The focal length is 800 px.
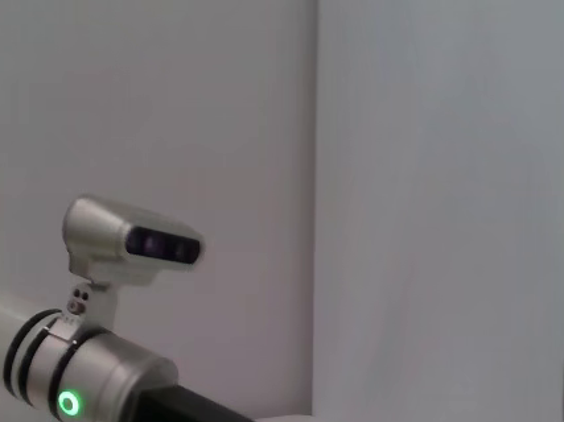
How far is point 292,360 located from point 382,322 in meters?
0.161

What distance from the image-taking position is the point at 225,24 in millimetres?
874

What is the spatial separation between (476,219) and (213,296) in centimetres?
32.5

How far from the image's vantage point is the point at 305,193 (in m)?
0.931

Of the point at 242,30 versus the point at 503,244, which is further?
the point at 242,30

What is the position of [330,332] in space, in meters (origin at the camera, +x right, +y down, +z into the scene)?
(0.056, 0.140, 0.909)

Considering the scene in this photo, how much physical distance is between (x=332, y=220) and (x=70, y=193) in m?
0.288

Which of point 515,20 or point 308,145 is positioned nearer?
point 515,20

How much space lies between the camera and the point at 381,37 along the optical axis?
82.2cm

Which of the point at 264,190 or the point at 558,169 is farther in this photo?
the point at 264,190

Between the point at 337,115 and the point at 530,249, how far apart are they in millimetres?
317

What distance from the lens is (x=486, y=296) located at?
68.6cm

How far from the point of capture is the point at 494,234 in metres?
0.677

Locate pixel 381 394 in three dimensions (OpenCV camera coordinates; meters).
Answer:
(0.102, 0.191, 0.825)

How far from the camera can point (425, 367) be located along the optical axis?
29.96 inches

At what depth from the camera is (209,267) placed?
0.888 m

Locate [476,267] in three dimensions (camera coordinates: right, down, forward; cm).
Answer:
(16.8, 4.9, 69.8)

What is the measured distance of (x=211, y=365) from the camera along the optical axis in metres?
0.897

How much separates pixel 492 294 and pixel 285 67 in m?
0.369

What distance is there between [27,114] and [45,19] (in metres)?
0.095

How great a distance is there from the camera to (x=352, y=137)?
34.14 inches
